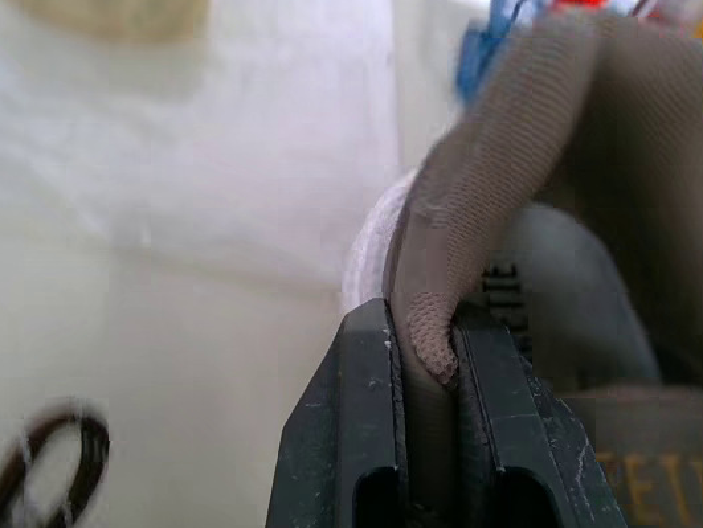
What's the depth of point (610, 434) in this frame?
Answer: Approximately 8.3 cm.
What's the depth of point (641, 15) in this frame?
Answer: Approximately 27.5 cm.
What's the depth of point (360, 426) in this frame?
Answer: Approximately 6.1 cm.
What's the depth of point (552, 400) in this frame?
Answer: Approximately 6.5 cm.
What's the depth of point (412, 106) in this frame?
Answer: Approximately 28.6 cm.
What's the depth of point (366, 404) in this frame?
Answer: Approximately 6.4 cm.
